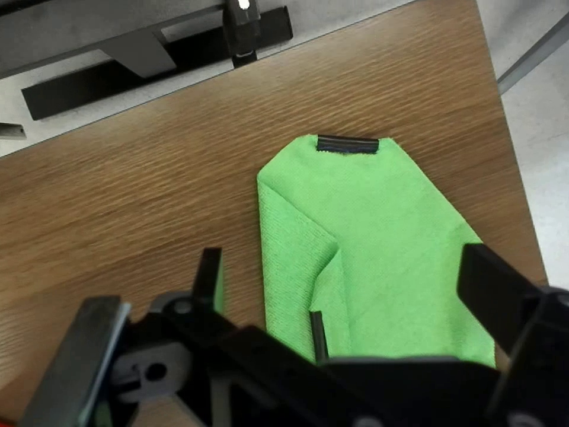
Q: Depth estimate for the towel @ column 395, row 219, please. Measure in centimetres. Answer in JSON.
A: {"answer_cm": 36.0}
Q: Estimate depth: point column 259, row 311. Measure in centimetres. Answer in JSON.
A: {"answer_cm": 37.2}
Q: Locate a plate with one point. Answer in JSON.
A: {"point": null}
